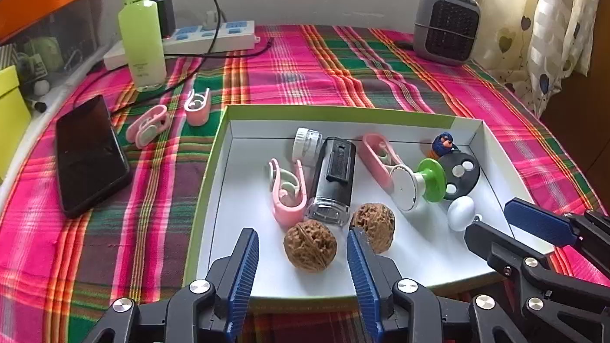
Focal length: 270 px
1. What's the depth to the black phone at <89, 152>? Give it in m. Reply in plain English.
Relative to the camera, the black phone at <89, 152> sits at a depth of 0.192 m.
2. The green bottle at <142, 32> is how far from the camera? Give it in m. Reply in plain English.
From the lens, the green bottle at <142, 32> is about 0.233 m away.
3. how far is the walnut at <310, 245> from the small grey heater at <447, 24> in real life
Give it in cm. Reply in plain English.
The Euclidean distance from the small grey heater at <447, 24> to the walnut at <310, 245> measures 41.6 cm.
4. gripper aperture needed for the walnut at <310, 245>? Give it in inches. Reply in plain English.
Measured across, the walnut at <310, 245> comes to 1.2 in.
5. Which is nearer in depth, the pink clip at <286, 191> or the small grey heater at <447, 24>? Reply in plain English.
The pink clip at <286, 191> and the small grey heater at <447, 24> differ in depth, and the closer of them is the pink clip.
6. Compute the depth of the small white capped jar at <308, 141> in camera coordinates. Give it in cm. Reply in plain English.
The small white capped jar at <308, 141> sits 19.3 cm from the camera.
